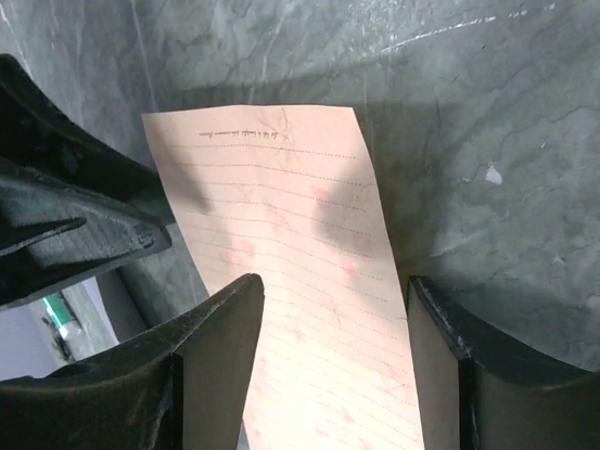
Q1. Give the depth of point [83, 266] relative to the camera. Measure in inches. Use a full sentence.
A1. The camera is separated from point [83, 266] by 8.6 inches.

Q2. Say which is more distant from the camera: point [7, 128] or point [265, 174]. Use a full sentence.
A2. Comparing point [7, 128] with point [265, 174], the object at greater depth is point [7, 128].

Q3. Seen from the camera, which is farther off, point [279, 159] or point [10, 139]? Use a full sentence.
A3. In this photo, of point [279, 159] and point [10, 139], the more distant one is point [10, 139].

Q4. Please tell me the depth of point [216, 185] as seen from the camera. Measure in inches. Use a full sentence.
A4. The camera sees point [216, 185] at a depth of 8.2 inches.

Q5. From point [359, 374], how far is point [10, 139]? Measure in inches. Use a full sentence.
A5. distance from point [359, 374] to point [10, 139] is roughly 7.7 inches

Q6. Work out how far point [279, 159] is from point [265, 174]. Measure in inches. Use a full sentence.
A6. Point [279, 159] and point [265, 174] sit about 0.5 inches from each other.

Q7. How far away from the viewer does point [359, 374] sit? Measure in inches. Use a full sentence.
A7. Point [359, 374] appears at a camera distance of 7.4 inches.

